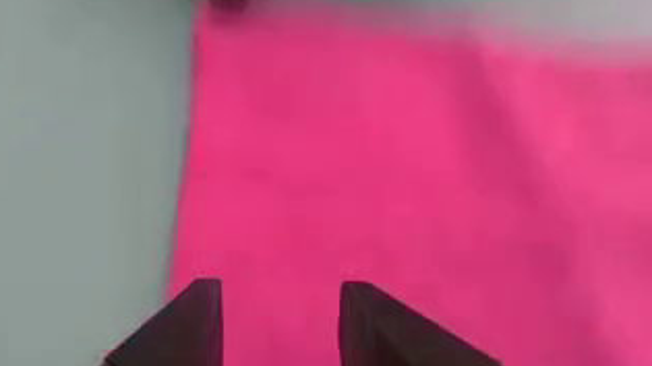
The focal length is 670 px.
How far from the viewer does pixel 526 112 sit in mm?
276

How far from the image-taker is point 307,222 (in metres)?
0.201

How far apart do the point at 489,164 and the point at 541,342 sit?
7.4 cm

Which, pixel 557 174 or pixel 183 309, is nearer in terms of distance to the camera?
pixel 183 309

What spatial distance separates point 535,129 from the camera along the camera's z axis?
269 mm

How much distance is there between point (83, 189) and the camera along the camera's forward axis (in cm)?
19.0

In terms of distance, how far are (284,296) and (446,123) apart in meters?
0.109

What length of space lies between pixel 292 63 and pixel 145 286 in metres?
0.122

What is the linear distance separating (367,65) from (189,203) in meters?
0.111

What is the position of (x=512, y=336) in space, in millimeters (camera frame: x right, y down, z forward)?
(49, 42, 190)

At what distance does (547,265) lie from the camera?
21.4cm

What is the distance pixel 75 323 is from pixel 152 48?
0.418 feet

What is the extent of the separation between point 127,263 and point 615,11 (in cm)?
29.7

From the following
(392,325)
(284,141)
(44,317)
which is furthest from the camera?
(284,141)

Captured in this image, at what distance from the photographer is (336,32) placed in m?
0.288

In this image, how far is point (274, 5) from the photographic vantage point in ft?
0.960

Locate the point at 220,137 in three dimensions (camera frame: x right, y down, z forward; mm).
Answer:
(-35, -15, 220)

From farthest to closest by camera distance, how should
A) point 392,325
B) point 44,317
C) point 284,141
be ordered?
point 284,141
point 44,317
point 392,325

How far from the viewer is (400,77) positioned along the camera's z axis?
273mm

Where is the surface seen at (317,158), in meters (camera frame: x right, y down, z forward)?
(-0.003, -0.008, 0.224)

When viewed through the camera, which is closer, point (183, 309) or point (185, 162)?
point (183, 309)

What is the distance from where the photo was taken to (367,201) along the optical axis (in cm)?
21.5

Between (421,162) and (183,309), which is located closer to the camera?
(183,309)
